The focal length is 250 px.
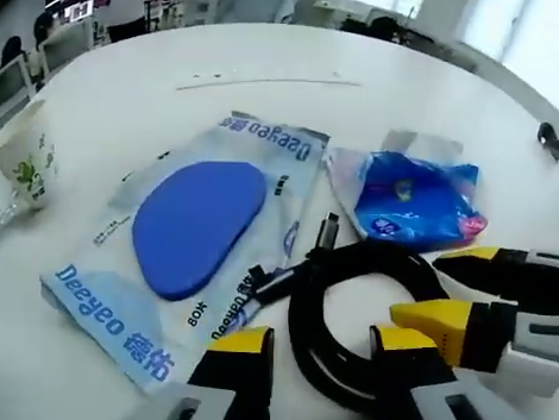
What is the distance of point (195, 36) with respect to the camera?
537mm

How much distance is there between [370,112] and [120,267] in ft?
1.062

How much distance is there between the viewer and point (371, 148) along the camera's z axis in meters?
0.247

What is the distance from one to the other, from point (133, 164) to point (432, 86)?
24.71 inches

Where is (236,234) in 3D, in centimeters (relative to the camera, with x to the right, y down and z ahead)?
(-2.7, 1.5, 15.2)

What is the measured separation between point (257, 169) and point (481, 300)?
0.205 m

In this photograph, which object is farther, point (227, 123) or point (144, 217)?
point (227, 123)

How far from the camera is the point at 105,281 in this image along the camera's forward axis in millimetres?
117

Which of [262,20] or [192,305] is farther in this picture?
[262,20]

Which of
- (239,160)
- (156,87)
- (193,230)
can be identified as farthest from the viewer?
(156,87)

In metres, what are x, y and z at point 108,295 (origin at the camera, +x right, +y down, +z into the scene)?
(-0.098, 0.045, 0.112)

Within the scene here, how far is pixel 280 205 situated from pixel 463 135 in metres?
0.356

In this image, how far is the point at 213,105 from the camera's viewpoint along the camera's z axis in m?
0.274

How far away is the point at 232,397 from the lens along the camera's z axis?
0.060m

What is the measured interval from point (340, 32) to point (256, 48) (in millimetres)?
517

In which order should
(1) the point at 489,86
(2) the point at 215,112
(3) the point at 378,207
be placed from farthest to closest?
(1) the point at 489,86, (2) the point at 215,112, (3) the point at 378,207

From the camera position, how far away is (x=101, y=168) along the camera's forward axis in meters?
0.195

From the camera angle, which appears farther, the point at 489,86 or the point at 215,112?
the point at 489,86

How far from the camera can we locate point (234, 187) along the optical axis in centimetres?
17.4

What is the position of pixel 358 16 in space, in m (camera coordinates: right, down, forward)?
(0.835, -2.332, 2.235)

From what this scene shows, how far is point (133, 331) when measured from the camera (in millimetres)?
105

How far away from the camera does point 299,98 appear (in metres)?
0.302

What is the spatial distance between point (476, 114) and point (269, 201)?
22.19 inches
